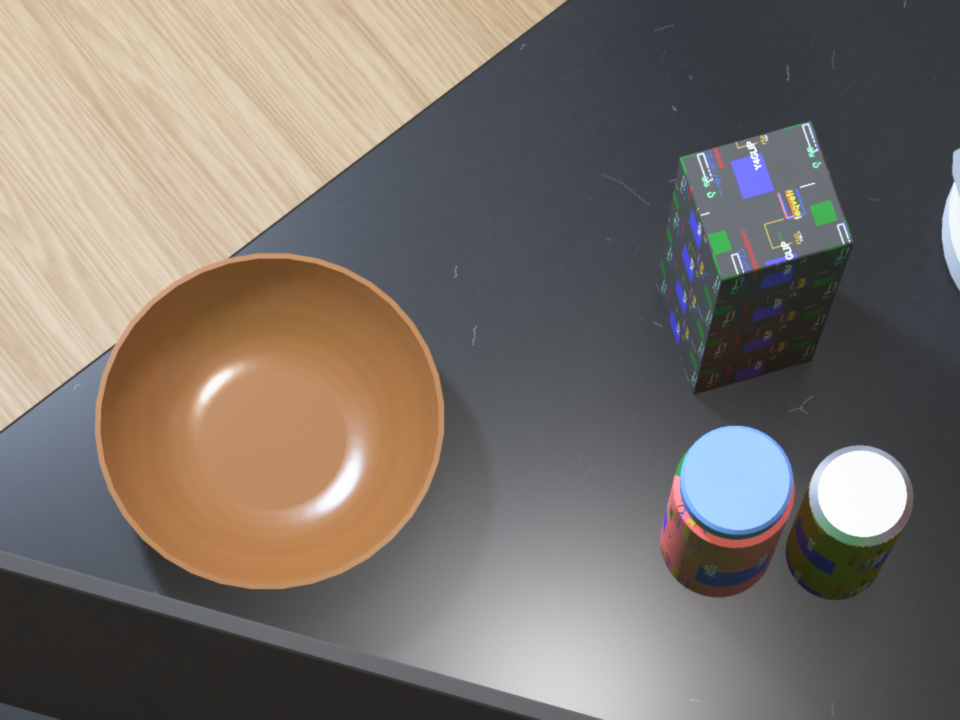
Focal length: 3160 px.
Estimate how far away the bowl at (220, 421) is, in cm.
170.7
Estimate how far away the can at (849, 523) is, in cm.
159.6
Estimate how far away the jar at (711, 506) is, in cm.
162.1
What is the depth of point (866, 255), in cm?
178.4
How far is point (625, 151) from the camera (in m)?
1.801
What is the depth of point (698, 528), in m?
1.609
